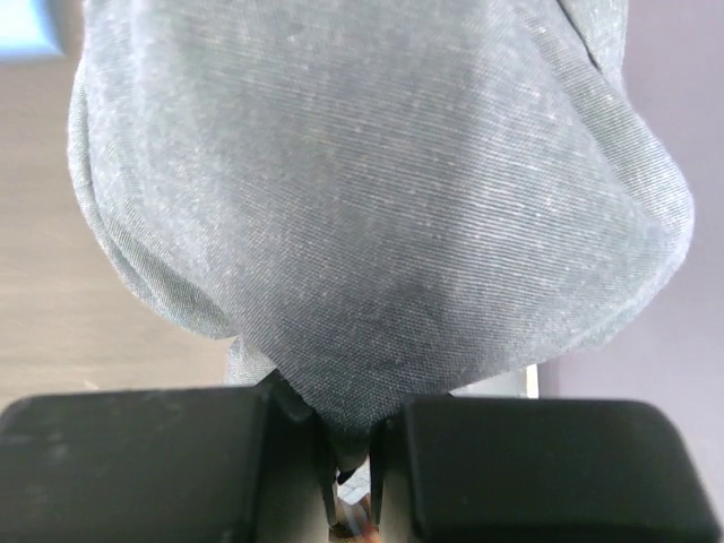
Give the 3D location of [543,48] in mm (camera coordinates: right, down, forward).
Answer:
(34, -42, 83)

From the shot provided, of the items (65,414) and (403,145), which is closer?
(65,414)

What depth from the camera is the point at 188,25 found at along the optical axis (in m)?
0.08

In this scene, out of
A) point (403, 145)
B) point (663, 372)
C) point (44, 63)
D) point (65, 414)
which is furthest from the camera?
point (44, 63)

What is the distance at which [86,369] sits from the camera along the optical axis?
448mm

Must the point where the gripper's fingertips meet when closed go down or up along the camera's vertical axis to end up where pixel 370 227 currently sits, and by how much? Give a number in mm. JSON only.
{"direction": "up", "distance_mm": 25}

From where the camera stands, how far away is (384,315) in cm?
7.7

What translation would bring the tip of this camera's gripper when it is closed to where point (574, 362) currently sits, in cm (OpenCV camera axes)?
(19.4, 6.5, 25.0)

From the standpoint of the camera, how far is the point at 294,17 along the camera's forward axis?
76 mm

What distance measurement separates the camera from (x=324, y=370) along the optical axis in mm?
78

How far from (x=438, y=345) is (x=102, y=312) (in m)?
0.47

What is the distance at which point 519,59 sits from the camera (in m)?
0.08

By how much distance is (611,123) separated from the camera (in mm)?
84

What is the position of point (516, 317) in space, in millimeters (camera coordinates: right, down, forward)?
(28, 8, 80)

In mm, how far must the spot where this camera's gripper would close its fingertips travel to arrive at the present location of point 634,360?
271

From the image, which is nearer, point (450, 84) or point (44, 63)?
point (450, 84)

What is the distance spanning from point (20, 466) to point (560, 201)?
0.263 ft

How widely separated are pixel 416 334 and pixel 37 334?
0.50m

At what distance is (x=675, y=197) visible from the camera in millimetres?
85

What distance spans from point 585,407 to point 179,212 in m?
0.07

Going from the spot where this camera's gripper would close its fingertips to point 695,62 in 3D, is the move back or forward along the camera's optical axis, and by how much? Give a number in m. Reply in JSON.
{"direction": "forward", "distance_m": 0.110}

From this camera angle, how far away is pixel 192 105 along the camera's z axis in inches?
3.12

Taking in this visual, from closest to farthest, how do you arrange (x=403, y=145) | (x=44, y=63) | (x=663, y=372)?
1. (x=403, y=145)
2. (x=663, y=372)
3. (x=44, y=63)

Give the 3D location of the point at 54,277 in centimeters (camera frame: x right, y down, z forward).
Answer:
(-31.2, 0.7, 44.3)

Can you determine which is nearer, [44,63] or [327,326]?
[327,326]

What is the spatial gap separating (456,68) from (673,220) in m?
0.05

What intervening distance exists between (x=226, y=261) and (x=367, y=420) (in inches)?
1.50
